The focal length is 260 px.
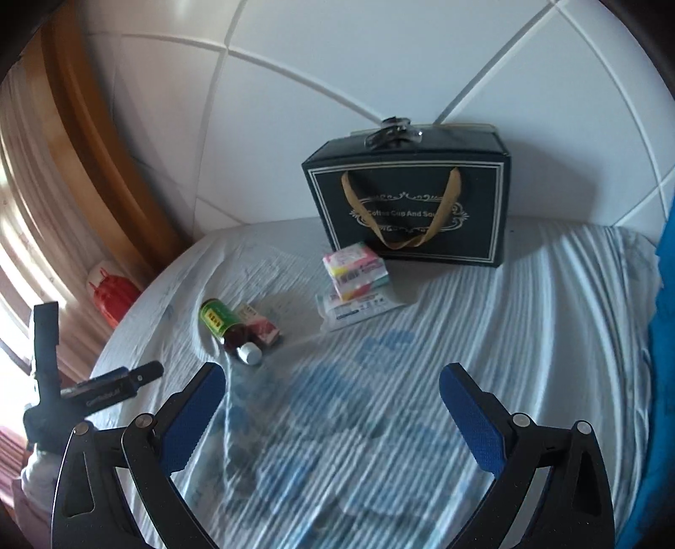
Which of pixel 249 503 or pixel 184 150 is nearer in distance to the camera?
pixel 249 503

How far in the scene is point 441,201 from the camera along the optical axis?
28.3cm

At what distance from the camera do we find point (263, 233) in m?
0.600

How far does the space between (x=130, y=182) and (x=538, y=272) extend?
956 millimetres

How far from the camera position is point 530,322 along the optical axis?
0.861 ft

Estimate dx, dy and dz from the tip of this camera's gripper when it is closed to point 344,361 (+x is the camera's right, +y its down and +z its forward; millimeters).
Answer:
(14, 54, 186)

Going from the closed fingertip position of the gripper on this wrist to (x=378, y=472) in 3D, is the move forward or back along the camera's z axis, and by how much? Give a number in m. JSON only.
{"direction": "forward", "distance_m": 0.082}

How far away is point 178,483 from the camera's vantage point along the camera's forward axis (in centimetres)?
23.4

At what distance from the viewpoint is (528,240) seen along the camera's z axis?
350mm

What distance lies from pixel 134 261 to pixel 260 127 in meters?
0.668

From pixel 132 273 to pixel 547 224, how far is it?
128.3 cm

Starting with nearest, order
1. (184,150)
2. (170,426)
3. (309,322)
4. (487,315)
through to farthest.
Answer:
(170,426)
(487,315)
(309,322)
(184,150)

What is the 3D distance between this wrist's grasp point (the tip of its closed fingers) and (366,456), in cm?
17.2

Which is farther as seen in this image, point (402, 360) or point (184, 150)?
point (184, 150)

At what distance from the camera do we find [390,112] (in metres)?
0.355

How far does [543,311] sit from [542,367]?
8.4cm

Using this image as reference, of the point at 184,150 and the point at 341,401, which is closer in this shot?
the point at 341,401

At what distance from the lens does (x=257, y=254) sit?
54.4cm

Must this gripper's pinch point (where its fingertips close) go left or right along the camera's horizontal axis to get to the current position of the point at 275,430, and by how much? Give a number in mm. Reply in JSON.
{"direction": "left", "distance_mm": 69}

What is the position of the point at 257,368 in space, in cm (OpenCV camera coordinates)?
(-10.4, 11.2, 34.0)

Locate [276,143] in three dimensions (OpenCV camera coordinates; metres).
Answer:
(-0.114, -0.292, 0.461)

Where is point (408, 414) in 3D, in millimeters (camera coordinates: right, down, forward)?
(80, 135, 246)

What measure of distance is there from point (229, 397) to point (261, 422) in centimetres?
6.5

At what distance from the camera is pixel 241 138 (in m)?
0.467

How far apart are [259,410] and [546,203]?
1.945 ft

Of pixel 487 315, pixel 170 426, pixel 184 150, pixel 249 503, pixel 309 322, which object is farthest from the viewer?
pixel 184 150

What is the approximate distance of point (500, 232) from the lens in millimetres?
294
